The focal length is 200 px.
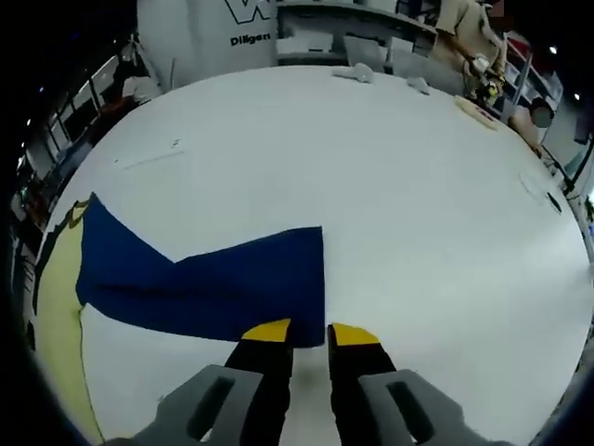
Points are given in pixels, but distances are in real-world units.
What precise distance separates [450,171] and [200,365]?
348 millimetres

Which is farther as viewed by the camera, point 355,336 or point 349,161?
point 349,161

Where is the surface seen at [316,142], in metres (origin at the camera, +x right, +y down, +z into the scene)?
(0.011, -0.113, 0.228)

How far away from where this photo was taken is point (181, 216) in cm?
16.7

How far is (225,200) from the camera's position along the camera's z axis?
177mm

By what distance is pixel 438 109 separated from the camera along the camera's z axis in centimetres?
37.1

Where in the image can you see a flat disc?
(479, 112)

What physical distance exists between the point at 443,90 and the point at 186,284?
1089 mm

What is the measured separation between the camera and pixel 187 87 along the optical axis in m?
0.507

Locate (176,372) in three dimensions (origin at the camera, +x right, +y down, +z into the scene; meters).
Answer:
(-0.098, 0.104, 0.093)

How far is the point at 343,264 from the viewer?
0.143m

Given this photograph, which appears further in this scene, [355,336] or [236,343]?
[236,343]

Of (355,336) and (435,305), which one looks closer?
(355,336)

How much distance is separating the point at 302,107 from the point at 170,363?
38.7 cm

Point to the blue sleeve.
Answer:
[213,279]

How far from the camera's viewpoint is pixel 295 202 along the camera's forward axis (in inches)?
6.87

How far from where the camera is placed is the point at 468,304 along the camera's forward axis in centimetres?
12.0

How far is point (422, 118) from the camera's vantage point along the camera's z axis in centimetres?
30.6

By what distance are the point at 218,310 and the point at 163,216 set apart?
0.128m
